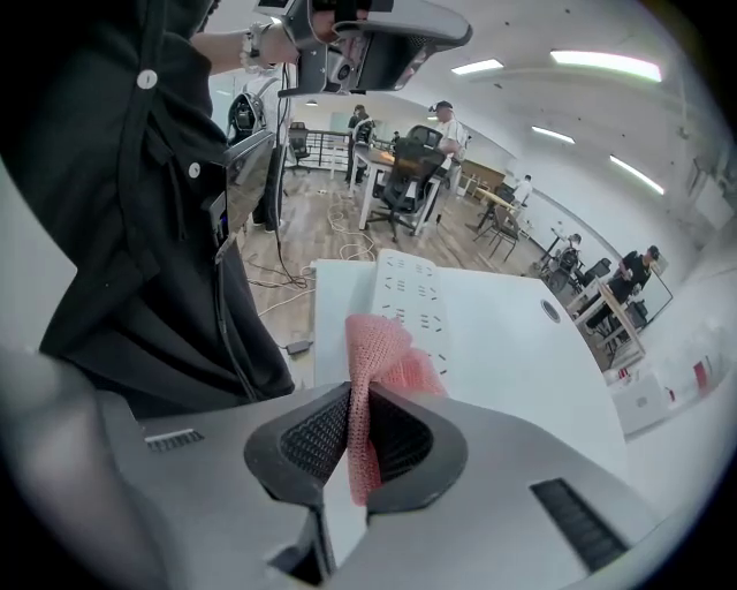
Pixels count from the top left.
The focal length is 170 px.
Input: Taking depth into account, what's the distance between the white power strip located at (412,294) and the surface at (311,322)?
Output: 96.8 cm
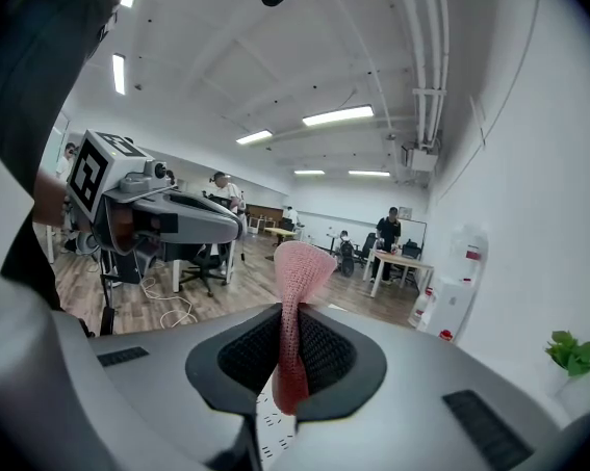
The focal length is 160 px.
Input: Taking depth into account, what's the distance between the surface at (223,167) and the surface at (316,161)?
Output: 322.3 cm
